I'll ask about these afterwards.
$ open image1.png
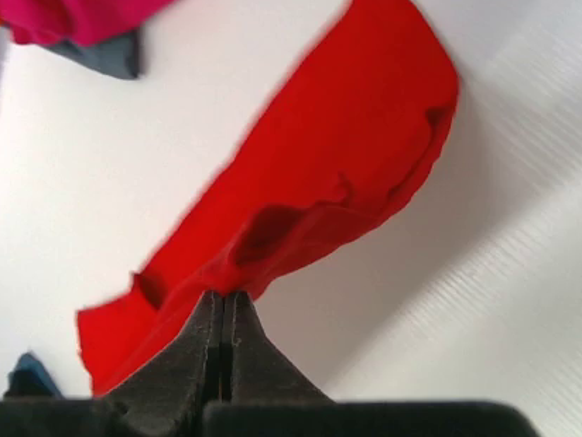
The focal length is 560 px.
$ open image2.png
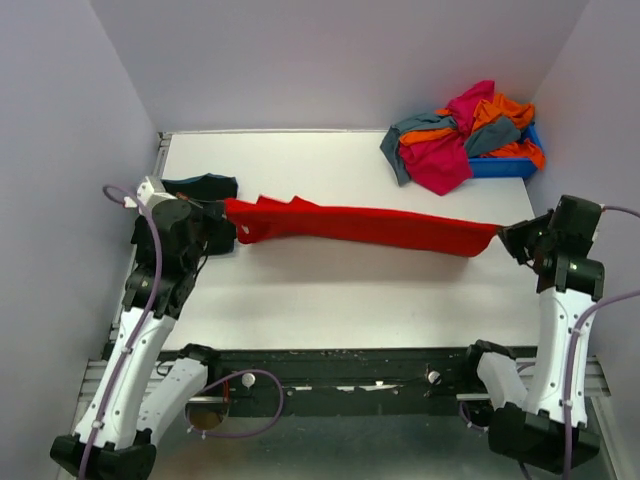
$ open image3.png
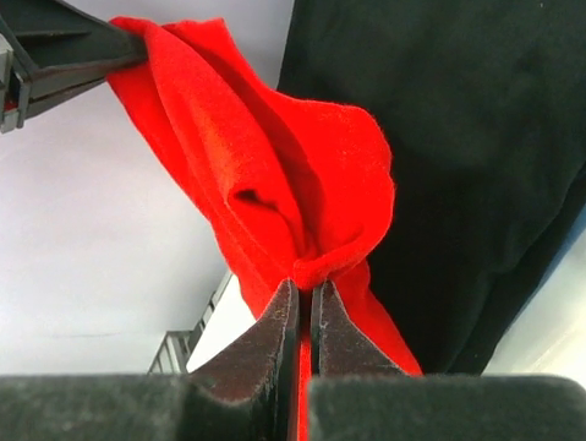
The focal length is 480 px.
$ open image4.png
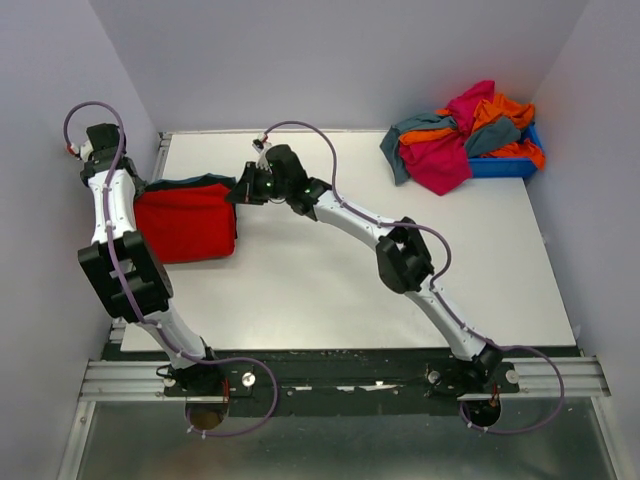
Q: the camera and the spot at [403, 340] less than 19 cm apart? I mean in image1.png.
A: nope
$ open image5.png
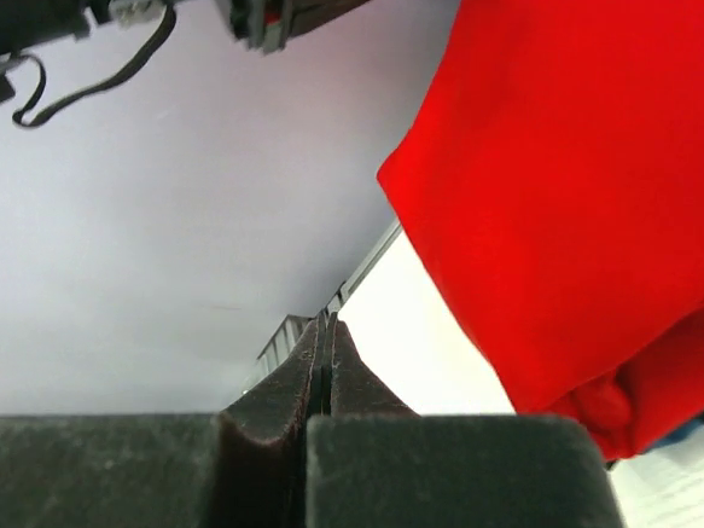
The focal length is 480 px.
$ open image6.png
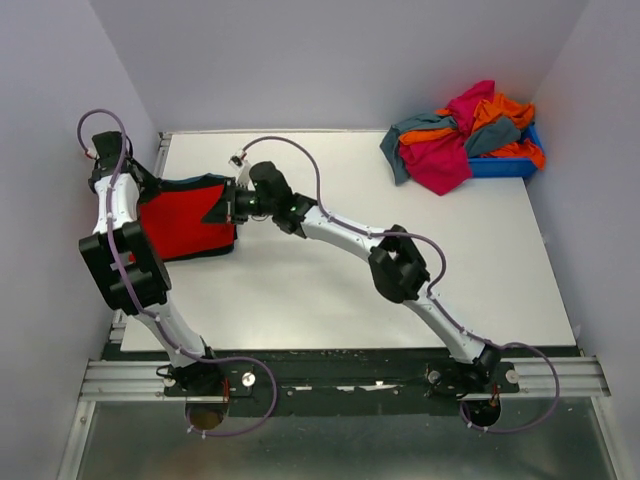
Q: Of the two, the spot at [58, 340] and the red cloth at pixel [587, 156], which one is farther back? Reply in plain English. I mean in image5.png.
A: Of the spot at [58, 340] and the red cloth at pixel [587, 156], the one farther from the camera is the spot at [58, 340].
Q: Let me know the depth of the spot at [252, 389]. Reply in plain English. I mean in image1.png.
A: The depth of the spot at [252, 389] is 8 cm.
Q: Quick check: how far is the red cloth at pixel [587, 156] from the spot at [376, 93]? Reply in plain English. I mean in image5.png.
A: Going straight from the red cloth at pixel [587, 156] to the spot at [376, 93] covers 23 cm.
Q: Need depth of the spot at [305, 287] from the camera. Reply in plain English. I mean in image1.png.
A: The z-distance from the camera to the spot at [305, 287] is 43 cm.
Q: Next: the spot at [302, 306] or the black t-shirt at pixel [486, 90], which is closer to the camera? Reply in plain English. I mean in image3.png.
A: Of the spot at [302, 306] and the black t-shirt at pixel [486, 90], nearest the camera position is the spot at [302, 306].
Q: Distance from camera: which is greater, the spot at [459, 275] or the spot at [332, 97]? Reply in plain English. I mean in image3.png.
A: Of the pair the spot at [459, 275] and the spot at [332, 97], the one farther out is the spot at [332, 97].
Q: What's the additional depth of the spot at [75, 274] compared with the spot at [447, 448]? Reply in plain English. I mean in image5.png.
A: Depth-wise, the spot at [75, 274] exceeds the spot at [447, 448] by 42 cm.
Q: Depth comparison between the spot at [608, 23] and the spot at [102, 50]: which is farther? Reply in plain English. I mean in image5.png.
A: In terms of distance to the camera, between the spot at [608, 23] and the spot at [102, 50] the larger belongs to the spot at [102, 50].
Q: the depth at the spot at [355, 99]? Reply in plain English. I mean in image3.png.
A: From where the picture was taken, the spot at [355, 99] is about 29 cm away.
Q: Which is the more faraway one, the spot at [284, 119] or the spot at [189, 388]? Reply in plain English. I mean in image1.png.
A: Comparing how far the spot at [284, 119] and the spot at [189, 388] are from the camera, the farther is the spot at [284, 119].
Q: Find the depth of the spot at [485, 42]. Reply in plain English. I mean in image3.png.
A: The range from the camera to the spot at [485, 42] is 21 cm.
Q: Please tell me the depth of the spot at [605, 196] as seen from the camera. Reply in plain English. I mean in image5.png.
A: From where the picture was taken, the spot at [605, 196] is about 20 cm away.
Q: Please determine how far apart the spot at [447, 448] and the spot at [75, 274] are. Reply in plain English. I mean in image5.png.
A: The distance separating the spot at [447, 448] and the spot at [75, 274] is roughly 50 cm.
